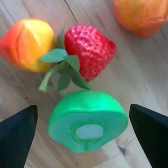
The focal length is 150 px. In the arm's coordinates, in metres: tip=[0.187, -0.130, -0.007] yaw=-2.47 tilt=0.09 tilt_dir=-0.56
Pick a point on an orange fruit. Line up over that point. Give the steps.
Orange fruit: at (146, 14)
Going straight down, the gripper lands at: (86, 109)
Gap right in the picture ≈ 0.027 m
Gap up in the picture ≈ 0.061 m
Picture right, in the arm's axes = (cos(yaw), sin(yaw)) = (cos(-2.47), sin(-2.47)) = (-0.783, -0.622)
Picture up, in the arm's axes = (-sin(yaw), cos(yaw)) = (0.622, -0.783)
Move = gap right · picture right + gap up · picture up = 0.027 · (-0.783, -0.622) + 0.061 · (0.622, -0.783) = (0.017, -0.065) m
New position = tip + move = (0.187, -0.130) + (0.017, -0.065) = (0.204, -0.195) m
Length of the move = √(0.017² + (-0.065)²) = 0.067 m
Lined up to begin with (within 0.02 m)? 0.067 ≥ 0.02, so no
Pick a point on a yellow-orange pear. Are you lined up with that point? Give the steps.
Yellow-orange pear: at (25, 44)
Going straight down, the gripper lands at: (86, 109)
Gap right in the picture ≈ -0.034 m
Gap up in the picture ≈ 0.046 m
Picture right, in the arm's axes = (cos(yaw), sin(yaw)) = (cos(-2.47), sin(-2.47)) = (-0.783, -0.622)
Picture up, in the arm's axes = (-sin(yaw), cos(yaw)) = (0.622, -0.783)
Move = gap right · picture right + gap up · picture up = -0.034 · (-0.783, -0.622) + 0.046 · (0.622, -0.783) = (0.055, -0.015) m
New position = tip + move = (0.187, -0.130) + (0.055, -0.015) = (0.242, -0.145) m
Length of the move = √(0.055² + (-0.015)²) = 0.057 m
Lined up (within 0.02 m)? 0.057 ≥ 0.02, so no
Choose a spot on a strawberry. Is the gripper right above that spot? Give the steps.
Strawberry: at (90, 48)
Going straight down, the gripper lands at: (86, 109)
Gap right in the picture ≈ -0.001 m
Gap up in the picture ≈ 0.044 m
Picture right, in the arm's axes = (cos(yaw), sin(yaw)) = (cos(-2.47), sin(-2.47)) = (-0.783, -0.622)
Picture up, in the arm's axes = (-sin(yaw), cos(yaw)) = (0.622, -0.783)
Move = gap right · picture right + gap up · picture up = -0.001 · (-0.783, -0.622) + 0.044 · (0.622, -0.783) = (0.028, -0.034) m
New position = tip + move = (0.187, -0.130) + (0.028, -0.034) = (0.215, -0.164) m
Length of the move = √(0.028² + (-0.034)²) = 0.044 m
Lined up (within 0.02 m)? 0.044 ≥ 0.02, so no
